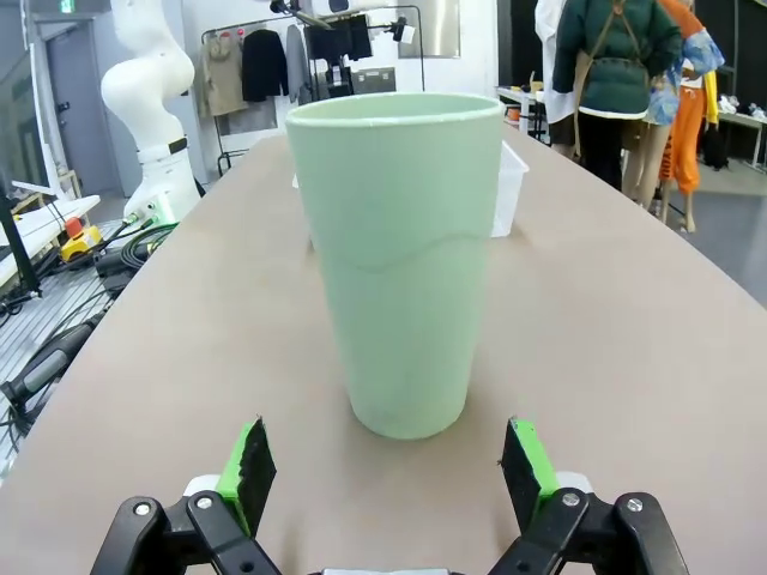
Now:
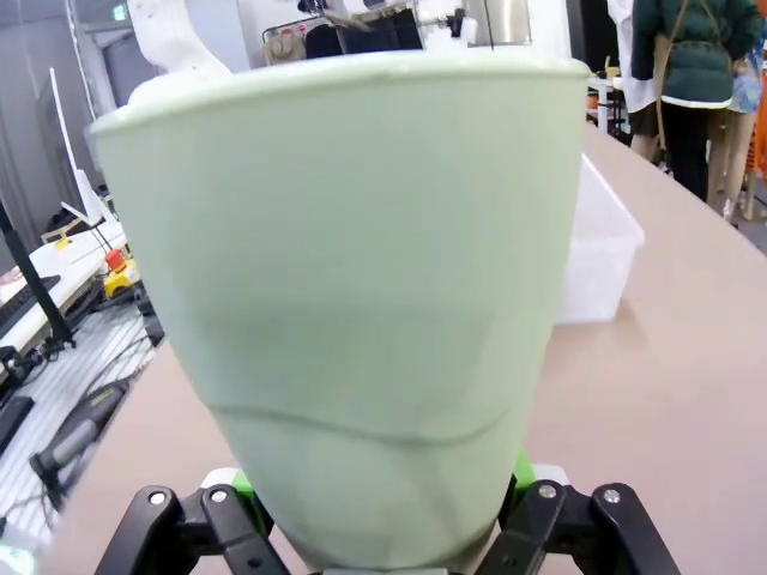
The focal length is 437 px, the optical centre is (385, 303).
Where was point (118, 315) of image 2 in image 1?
[74, 278]
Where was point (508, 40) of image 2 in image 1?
[438, 53]
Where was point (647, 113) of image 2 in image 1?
[566, 124]
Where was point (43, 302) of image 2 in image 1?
[17, 253]
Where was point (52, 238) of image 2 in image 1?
out of view
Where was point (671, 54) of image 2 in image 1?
[591, 69]
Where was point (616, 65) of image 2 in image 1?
[540, 79]
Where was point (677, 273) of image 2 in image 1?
[563, 213]
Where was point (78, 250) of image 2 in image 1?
[30, 225]
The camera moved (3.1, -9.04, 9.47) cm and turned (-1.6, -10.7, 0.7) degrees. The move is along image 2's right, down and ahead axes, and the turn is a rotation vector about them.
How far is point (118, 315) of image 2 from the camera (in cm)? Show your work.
In image 1: (74, 278)
Lens distortion: too large to triangulate
Estimated depth: about 74.7 cm
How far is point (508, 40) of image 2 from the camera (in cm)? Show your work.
In image 1: (438, 53)
Lens distortion: too large to triangulate
Estimated depth: about 315.6 cm
